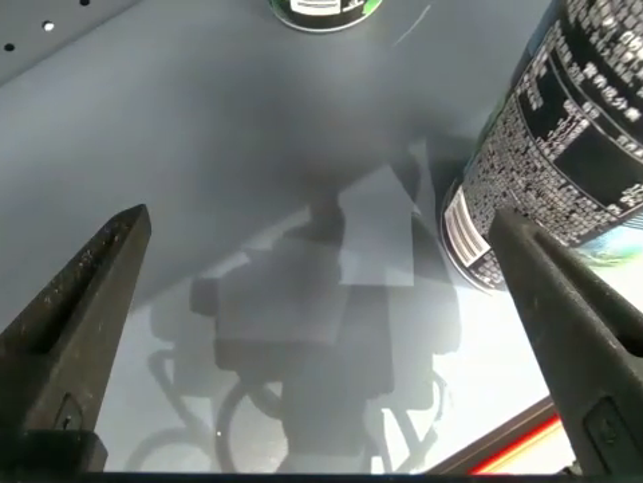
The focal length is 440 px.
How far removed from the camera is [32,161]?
0.201m

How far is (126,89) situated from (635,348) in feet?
0.715

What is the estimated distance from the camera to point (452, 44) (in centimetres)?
20.2

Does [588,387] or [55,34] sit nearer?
[588,387]

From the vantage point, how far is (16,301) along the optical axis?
0.188 metres

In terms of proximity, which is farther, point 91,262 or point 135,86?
point 135,86

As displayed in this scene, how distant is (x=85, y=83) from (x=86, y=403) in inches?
7.11

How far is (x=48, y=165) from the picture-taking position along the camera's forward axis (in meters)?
0.199

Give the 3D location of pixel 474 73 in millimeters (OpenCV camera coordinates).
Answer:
(67, -73, 198)

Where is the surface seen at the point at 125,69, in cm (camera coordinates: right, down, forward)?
(-9.7, -8.5, 20.9)

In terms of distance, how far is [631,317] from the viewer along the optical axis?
9.0cm

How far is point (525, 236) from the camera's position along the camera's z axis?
116 mm

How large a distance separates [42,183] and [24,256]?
0.117 feet

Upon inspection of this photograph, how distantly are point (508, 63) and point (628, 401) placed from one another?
163 mm

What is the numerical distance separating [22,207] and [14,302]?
45mm

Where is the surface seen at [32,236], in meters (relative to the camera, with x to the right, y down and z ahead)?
(-0.134, -0.002, 0.192)

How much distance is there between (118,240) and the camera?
0.343 feet

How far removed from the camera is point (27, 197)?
0.644 feet

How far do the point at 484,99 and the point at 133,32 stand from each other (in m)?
0.168

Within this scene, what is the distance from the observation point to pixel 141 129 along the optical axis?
20.5 centimetres
